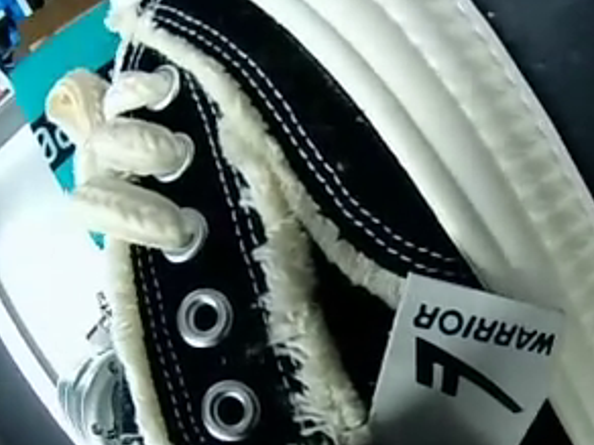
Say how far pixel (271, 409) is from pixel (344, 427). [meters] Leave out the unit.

0.015

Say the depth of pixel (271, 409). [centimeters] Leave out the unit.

7.8

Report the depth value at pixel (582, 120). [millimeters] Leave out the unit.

65

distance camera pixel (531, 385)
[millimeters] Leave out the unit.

68

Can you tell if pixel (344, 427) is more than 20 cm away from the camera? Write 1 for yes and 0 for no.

0

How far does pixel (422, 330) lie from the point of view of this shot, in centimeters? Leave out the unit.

7.0

